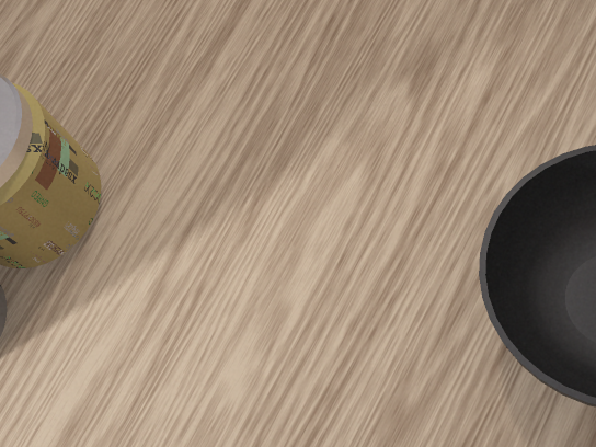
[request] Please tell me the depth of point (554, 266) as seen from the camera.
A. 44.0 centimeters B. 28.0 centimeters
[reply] A.
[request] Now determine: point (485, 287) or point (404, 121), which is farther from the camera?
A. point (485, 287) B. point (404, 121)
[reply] B.
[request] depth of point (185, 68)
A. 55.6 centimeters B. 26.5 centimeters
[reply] A.
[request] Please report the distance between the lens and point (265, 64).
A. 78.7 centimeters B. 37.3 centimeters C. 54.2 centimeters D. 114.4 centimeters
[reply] C.
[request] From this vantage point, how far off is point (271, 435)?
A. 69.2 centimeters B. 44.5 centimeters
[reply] B.
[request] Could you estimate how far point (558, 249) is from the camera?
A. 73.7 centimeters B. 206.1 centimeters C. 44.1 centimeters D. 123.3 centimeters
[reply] C.
